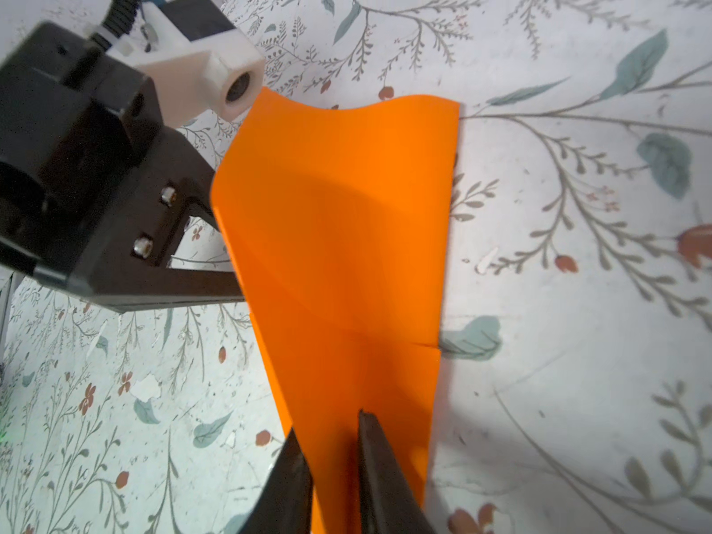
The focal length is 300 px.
Prompt: What's the range from the camera to pixel (633,84)?
A. 60mm B. 109mm C. 196mm D. 355mm
Response: B

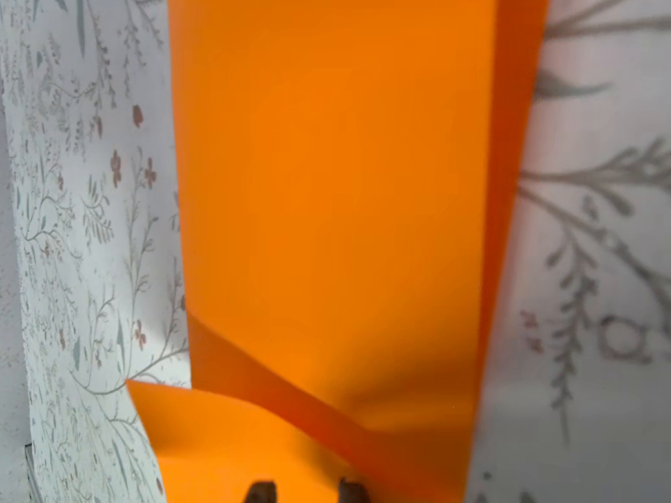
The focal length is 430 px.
Prompt: What's the range from the camera to pixel (222,10)?
A. 113mm B. 244mm
Response: A

